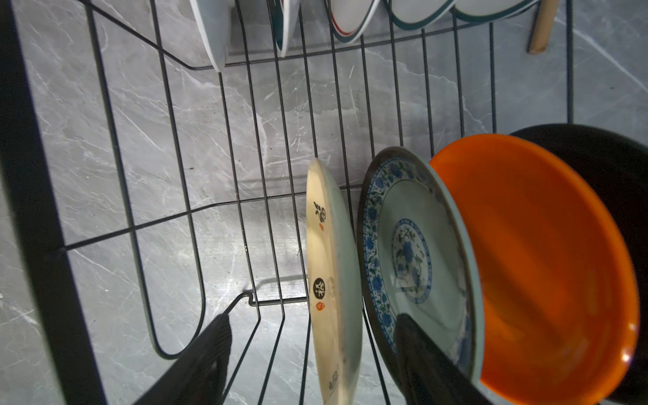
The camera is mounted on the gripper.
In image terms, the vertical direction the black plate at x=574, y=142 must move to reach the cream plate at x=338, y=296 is down.
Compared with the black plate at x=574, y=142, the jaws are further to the left in the image.
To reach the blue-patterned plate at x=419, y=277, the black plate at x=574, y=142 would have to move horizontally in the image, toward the left.
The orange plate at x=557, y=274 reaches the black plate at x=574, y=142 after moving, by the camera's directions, 0.018 metres right, 0.063 metres up and 0.008 metres forward.
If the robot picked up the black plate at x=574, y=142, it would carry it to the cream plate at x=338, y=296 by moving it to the left in the frame.
